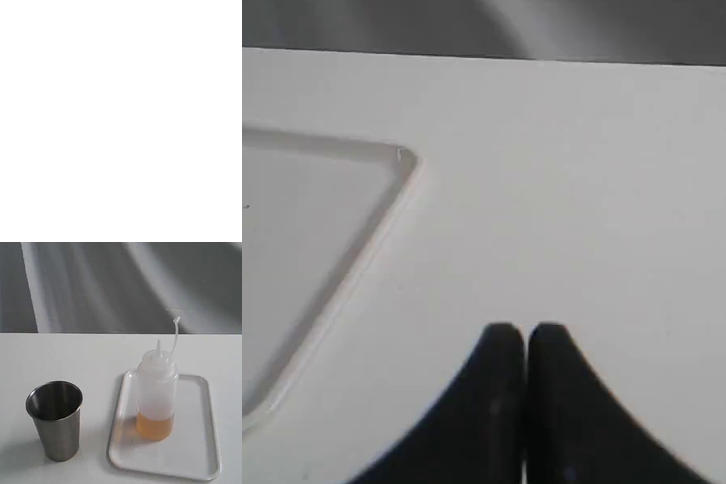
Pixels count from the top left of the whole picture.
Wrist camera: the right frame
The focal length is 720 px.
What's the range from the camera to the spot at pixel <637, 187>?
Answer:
~499 mm
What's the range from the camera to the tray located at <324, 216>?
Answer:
~460 mm
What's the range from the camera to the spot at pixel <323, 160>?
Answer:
~516 mm
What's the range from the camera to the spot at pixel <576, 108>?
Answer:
~599 mm
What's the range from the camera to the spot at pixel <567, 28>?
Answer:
~1113 mm
